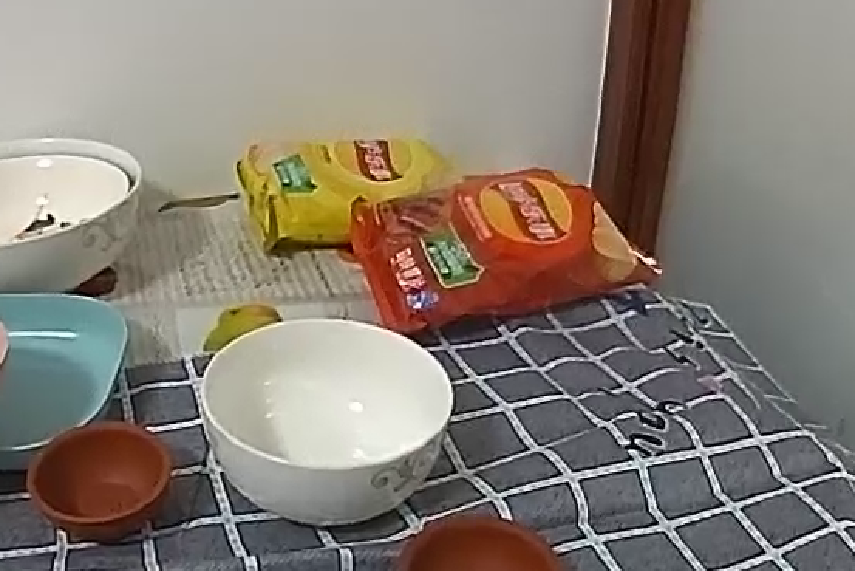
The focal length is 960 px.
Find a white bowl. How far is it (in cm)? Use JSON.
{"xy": [328, 415], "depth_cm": 50.6}
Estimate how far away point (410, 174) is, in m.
0.717
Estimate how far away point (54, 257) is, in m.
0.592
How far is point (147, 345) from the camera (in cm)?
59.3
